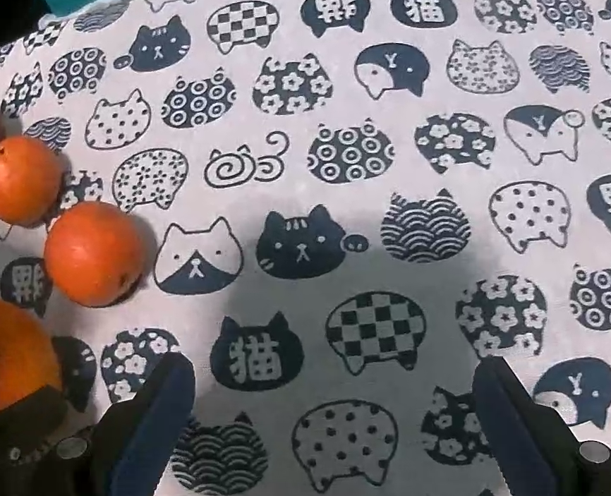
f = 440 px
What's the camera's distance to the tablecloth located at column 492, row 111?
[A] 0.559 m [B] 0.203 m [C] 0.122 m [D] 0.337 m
B
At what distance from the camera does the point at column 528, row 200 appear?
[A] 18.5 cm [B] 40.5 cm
A
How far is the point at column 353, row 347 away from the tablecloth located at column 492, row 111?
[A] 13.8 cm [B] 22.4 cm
A
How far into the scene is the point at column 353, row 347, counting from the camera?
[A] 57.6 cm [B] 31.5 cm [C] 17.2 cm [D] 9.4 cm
C
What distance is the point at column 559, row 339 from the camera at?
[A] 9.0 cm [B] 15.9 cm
B
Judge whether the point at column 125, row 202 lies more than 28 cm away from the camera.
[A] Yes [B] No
B
